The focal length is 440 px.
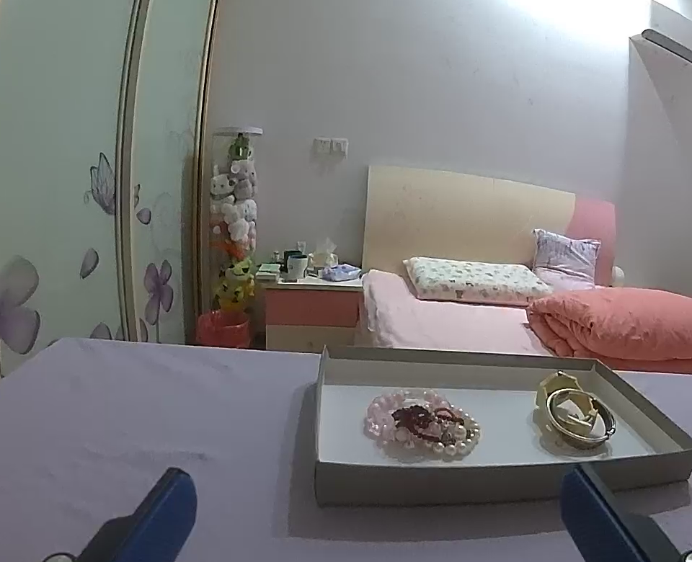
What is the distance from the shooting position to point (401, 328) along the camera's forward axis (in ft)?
5.023

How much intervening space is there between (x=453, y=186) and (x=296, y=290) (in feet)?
3.132

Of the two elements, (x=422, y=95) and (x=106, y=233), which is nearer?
(x=106, y=233)

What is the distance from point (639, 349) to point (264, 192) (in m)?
1.840

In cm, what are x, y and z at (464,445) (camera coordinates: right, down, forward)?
(9.3, 12.8, 32.2)

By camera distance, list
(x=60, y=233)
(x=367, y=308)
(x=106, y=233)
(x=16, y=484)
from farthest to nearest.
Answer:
(x=367, y=308) → (x=106, y=233) → (x=60, y=233) → (x=16, y=484)

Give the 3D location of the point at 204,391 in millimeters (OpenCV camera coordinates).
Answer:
(-138, 103, 404)

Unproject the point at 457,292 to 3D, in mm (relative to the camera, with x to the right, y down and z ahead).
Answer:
(477, 42, 1870)

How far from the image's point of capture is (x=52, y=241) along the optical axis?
3.236ft

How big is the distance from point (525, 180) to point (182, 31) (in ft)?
6.230

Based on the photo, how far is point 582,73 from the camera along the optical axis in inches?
84.41

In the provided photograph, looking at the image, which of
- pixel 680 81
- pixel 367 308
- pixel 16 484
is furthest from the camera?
pixel 680 81

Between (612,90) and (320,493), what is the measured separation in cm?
282.4

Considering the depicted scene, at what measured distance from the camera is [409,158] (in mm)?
2234

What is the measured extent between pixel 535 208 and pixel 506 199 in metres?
0.180

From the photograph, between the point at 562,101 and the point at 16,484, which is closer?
the point at 16,484

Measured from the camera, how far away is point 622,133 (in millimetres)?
2216

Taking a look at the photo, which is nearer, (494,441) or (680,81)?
(494,441)

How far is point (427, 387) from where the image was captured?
439mm

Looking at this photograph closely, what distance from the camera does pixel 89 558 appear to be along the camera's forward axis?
0.188 feet

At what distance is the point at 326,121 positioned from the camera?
2184 mm

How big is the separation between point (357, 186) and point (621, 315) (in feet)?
4.777

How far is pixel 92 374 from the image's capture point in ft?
1.376
